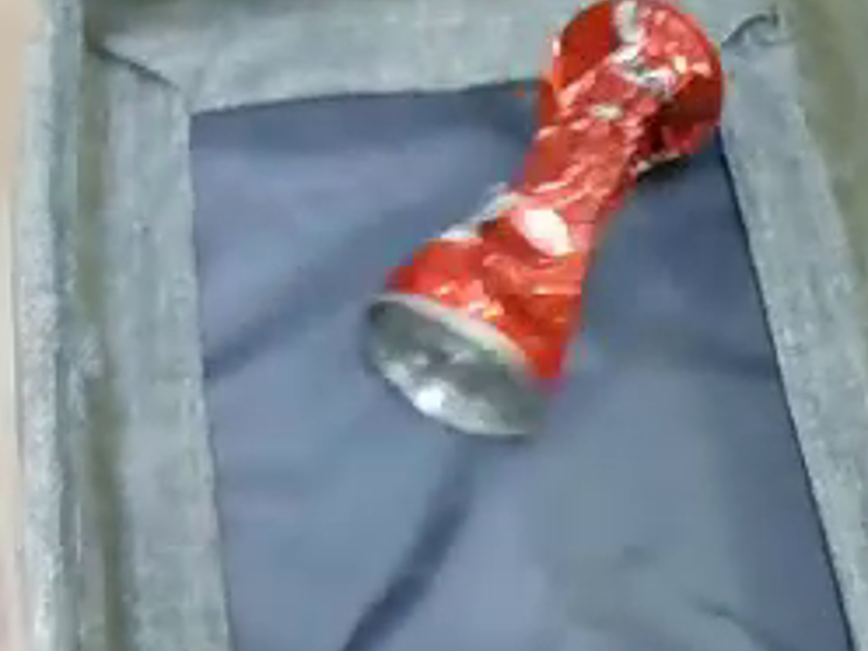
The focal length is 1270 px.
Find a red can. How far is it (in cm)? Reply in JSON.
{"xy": [554, 204], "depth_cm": 32.2}
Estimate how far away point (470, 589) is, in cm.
31.9
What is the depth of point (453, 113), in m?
0.373
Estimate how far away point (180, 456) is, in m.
0.318
